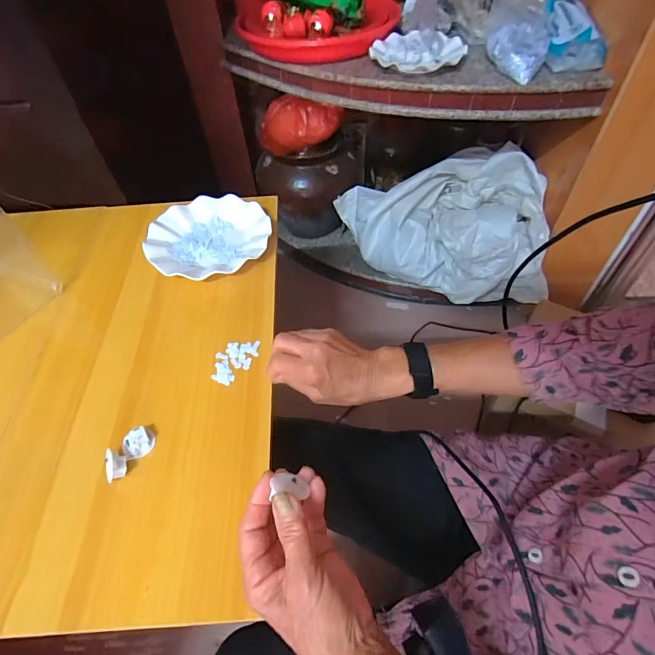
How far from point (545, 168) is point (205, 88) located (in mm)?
878

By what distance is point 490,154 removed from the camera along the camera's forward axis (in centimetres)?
103.2

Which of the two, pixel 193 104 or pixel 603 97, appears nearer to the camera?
pixel 603 97

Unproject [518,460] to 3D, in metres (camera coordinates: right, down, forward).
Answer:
(0.229, 0.159, 0.485)

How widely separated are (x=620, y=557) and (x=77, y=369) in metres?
0.649

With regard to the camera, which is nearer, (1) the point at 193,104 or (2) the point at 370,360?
(2) the point at 370,360

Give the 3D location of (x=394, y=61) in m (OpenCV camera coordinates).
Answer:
(0.130, -0.518, 0.789)

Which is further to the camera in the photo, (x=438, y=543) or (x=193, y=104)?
(x=193, y=104)

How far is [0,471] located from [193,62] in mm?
1008

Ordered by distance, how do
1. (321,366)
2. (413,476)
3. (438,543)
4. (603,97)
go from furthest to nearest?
(603,97)
(413,476)
(438,543)
(321,366)

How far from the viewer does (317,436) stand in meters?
0.554

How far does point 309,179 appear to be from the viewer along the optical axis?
1.110 metres

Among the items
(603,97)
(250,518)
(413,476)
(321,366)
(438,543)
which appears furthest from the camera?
(603,97)

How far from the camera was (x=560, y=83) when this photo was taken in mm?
731

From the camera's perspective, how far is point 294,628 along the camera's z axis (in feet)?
0.895

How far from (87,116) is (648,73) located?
1227mm

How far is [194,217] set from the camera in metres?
0.654

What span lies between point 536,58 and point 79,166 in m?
0.802

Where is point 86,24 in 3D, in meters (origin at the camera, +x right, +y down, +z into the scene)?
(-0.551, -0.693, 0.927)

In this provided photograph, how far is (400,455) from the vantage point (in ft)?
1.774

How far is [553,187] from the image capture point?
944 mm

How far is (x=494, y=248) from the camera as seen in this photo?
96.3 cm

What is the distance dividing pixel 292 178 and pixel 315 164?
0.073m
